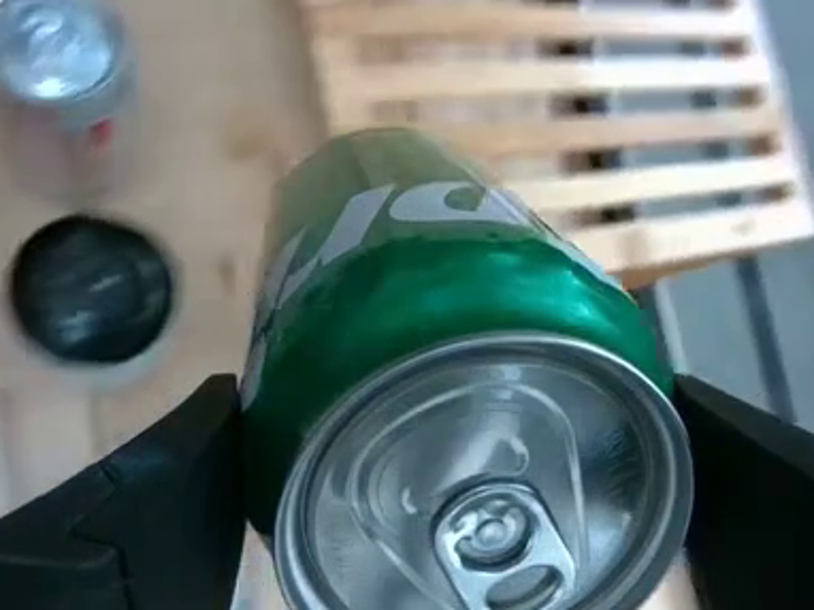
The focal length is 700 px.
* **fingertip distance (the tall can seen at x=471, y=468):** 28 mm.
